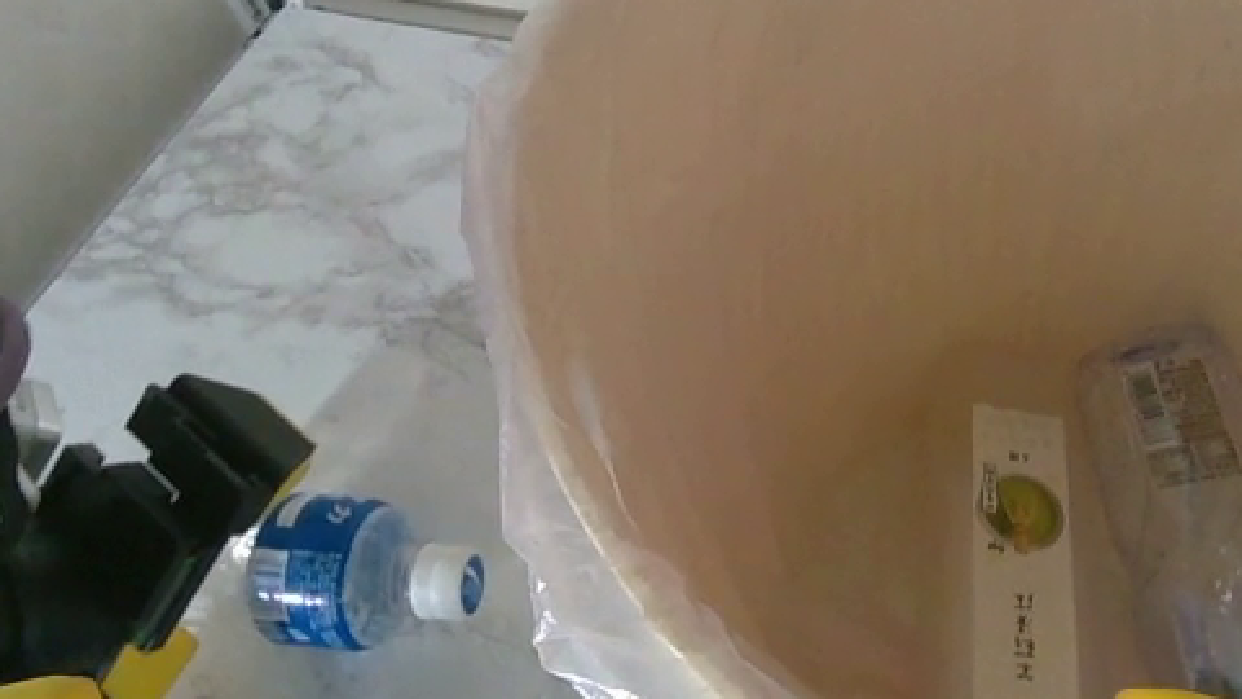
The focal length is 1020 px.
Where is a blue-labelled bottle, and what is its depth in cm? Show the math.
Position in the image: (345, 576)
Opposite edges: (250, 564), (481, 587)
Size in the image = √((481 − 250)² + (587 − 564)²) = 232 px
Actual size ≈ 9.5 cm
Distance = focal length × actual size / size in the image = 1020 × 9.5 / 232 = 41.8 cm
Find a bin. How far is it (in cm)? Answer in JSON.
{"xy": [976, 50], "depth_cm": 28.3}
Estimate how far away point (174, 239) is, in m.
0.627
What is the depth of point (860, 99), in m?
0.280
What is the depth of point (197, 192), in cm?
64.7
